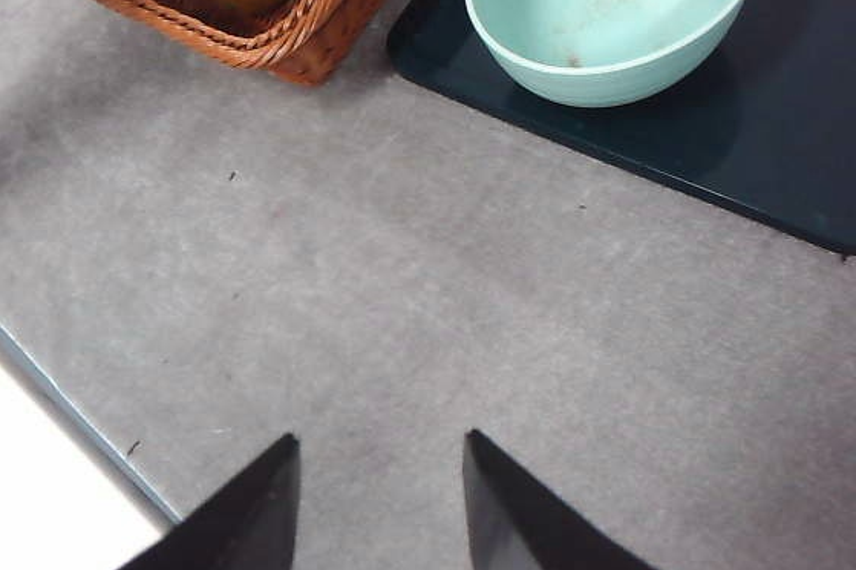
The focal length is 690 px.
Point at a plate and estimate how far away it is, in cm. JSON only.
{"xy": [795, 124], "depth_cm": 29.5}
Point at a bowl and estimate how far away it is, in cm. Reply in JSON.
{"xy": [611, 2], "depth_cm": 34.8}
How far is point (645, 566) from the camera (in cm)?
7.9
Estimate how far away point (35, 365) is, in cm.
39.4
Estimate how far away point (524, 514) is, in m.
0.091
